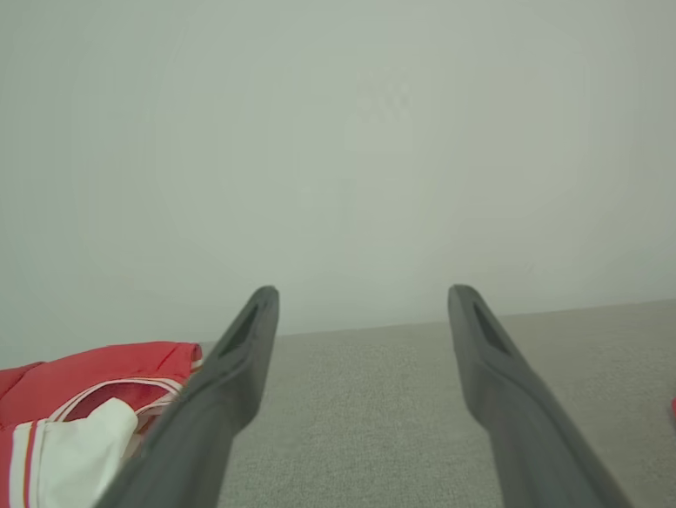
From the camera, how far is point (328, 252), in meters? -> 0.631 m.
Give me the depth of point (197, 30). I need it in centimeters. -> 55.6 cm.
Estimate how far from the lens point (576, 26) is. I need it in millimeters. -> 551 mm.
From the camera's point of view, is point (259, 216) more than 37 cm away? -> Yep.
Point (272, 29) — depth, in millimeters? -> 556 mm.
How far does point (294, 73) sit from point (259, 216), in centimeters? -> 19.5 cm.
